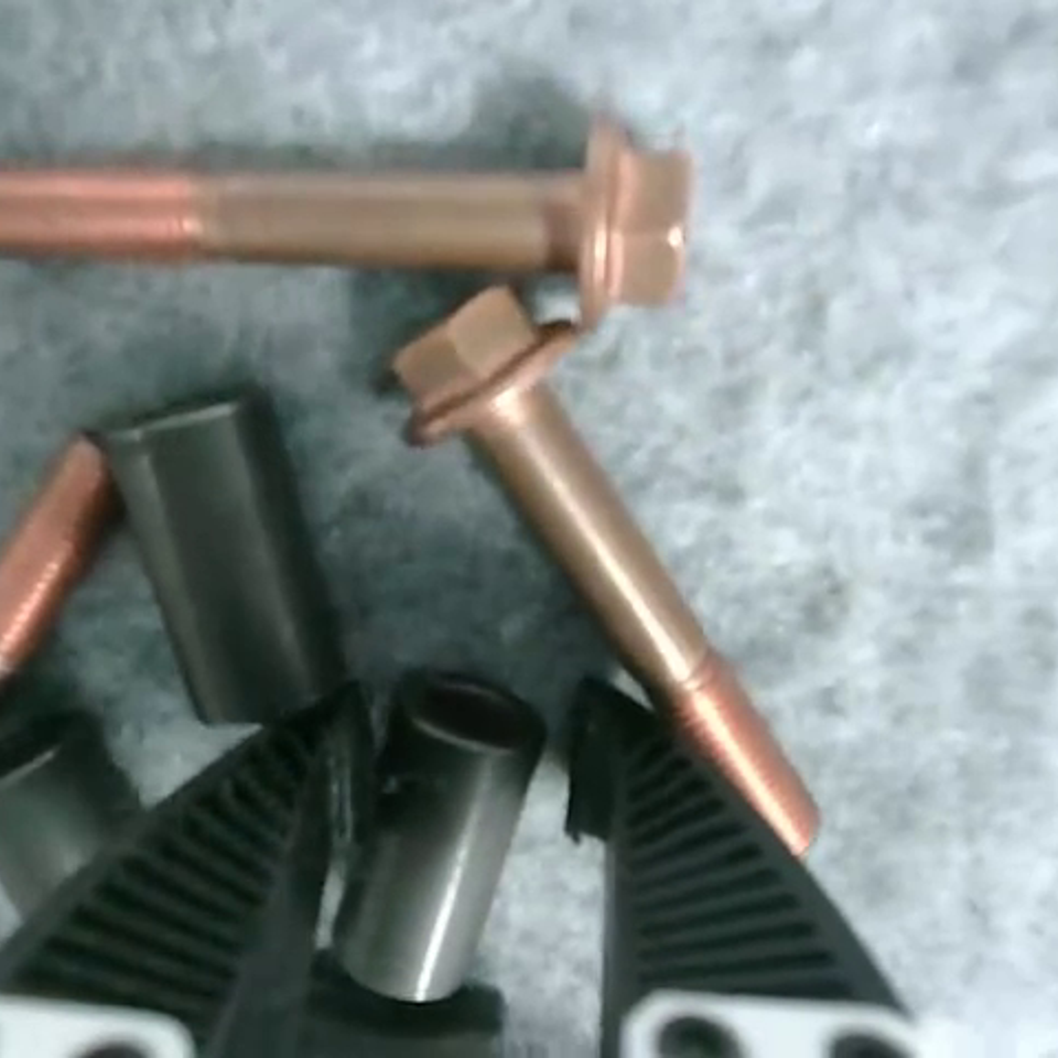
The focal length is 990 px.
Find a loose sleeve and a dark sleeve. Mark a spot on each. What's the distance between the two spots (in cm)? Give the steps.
Loose sleeve: pixel (219, 558), depth ≈ 11.8 cm
Dark sleeve: pixel (441, 851), depth ≈ 12.3 cm
Gap in the image plane ≈ 4.5 cm
Depth gap = 12.3 − 11.8 = 0.5 cm
Distance = √(gap in the image plane² + depth gap²) = √(4.5² + 0.5²) = 4.5 cm
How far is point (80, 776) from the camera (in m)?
0.135
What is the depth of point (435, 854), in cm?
12.3
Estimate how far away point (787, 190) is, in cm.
11.1
